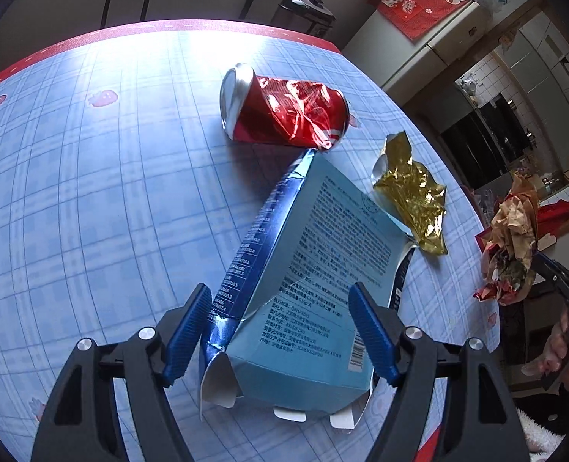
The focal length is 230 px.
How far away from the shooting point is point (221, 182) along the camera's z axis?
0.503 feet

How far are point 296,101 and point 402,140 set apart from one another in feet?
0.448

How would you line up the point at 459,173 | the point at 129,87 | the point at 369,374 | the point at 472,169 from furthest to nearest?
the point at 459,173 → the point at 472,169 → the point at 129,87 → the point at 369,374

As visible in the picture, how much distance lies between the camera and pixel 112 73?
138mm

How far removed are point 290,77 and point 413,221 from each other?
0.214 metres

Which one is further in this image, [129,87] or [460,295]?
[460,295]

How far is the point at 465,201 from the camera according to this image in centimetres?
27.5

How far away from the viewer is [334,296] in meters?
0.127

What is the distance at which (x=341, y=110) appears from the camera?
0.525 feet

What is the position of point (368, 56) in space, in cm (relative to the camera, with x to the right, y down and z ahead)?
(55.6, -113.6, 114.0)

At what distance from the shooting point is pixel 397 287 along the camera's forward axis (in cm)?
16.2

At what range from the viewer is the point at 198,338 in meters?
0.087

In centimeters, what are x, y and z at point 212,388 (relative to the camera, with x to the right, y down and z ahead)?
(-3.3, 7.4, 8.7)

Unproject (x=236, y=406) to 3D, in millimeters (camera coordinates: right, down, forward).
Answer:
(-28, 105, 108)

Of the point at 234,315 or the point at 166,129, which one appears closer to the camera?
the point at 234,315

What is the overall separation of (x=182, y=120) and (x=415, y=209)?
24.2 cm

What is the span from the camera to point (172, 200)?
0.134 metres

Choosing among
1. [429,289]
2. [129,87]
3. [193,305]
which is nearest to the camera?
[193,305]

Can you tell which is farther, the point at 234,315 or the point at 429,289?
the point at 429,289

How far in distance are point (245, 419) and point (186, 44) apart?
1.158 ft

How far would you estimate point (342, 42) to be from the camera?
4.154 ft

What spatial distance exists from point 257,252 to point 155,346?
0.215 ft

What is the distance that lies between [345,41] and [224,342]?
6.293 ft
